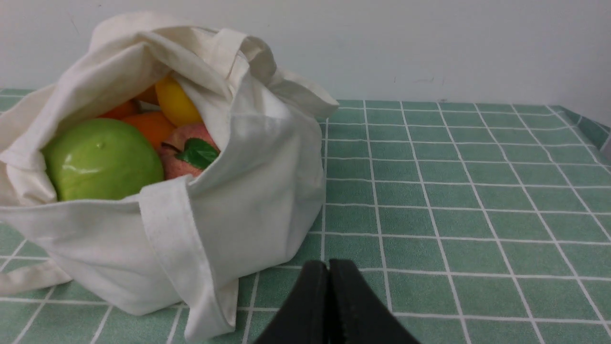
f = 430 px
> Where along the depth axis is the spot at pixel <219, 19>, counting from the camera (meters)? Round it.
Depth: 0.50 meters.
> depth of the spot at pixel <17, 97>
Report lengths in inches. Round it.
Close to 22 inches.
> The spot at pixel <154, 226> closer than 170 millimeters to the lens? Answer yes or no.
No
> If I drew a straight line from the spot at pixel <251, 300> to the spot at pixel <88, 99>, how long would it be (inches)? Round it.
Roughly 7 inches.
